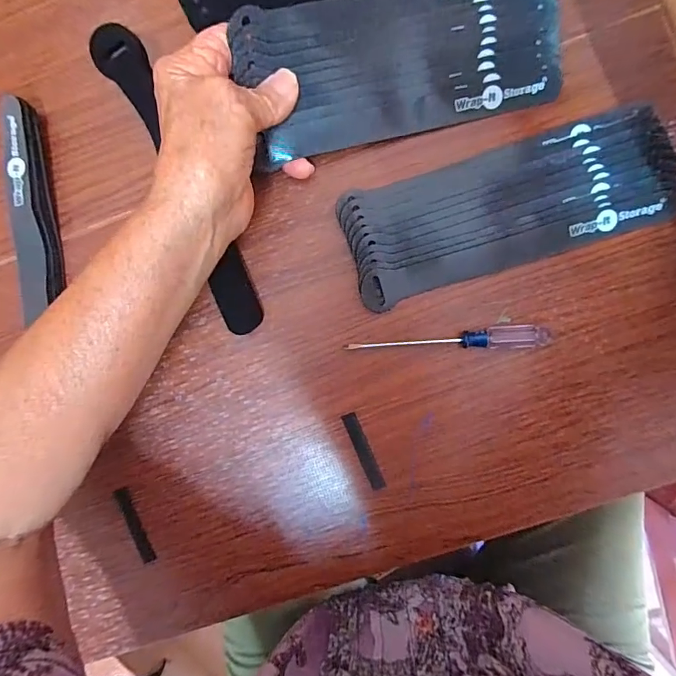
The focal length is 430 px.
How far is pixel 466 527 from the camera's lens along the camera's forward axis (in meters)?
0.288

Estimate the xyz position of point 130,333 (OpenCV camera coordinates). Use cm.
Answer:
(-10.4, -0.2, 21.5)

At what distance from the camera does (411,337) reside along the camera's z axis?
0.286 m

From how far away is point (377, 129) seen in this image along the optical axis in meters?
0.279

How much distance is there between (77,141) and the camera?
0.975ft

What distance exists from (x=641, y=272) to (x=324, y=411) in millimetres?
224

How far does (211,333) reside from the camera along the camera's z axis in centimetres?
29.3

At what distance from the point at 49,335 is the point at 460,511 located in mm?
264

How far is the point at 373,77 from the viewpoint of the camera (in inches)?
10.46

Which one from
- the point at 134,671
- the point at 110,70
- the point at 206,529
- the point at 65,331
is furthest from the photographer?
the point at 134,671

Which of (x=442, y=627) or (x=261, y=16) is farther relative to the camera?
(x=442, y=627)

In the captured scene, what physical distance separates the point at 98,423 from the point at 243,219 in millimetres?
133

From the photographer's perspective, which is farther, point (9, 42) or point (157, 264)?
point (9, 42)

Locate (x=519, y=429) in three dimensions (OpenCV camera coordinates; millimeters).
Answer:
(119, 60, 283)

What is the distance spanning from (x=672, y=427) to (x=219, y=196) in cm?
30.9

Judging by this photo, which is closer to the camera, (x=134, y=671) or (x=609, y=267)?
(x=609, y=267)

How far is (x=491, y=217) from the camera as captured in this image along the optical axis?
0.275 metres

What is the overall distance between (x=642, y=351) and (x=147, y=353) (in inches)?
12.01

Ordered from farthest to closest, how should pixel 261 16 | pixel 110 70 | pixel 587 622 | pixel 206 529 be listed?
1. pixel 587 622
2. pixel 206 529
3. pixel 110 70
4. pixel 261 16

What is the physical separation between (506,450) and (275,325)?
17.4 centimetres

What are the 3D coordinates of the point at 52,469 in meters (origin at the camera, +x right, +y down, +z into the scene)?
(-0.142, 0.065, 0.213)

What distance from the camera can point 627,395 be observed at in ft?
0.917

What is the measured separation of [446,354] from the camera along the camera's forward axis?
0.286 m
